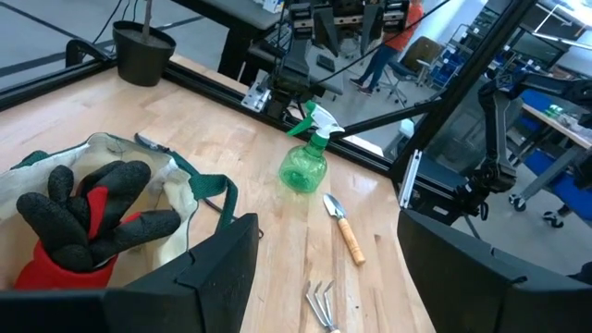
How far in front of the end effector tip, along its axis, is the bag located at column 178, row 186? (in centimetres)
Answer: Approx. 16.5 centimetres.
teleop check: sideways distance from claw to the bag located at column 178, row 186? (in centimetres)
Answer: Looks like 12.5 centimetres left.
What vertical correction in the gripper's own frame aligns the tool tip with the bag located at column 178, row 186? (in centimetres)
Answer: The gripper should go 5.7 centimetres down.
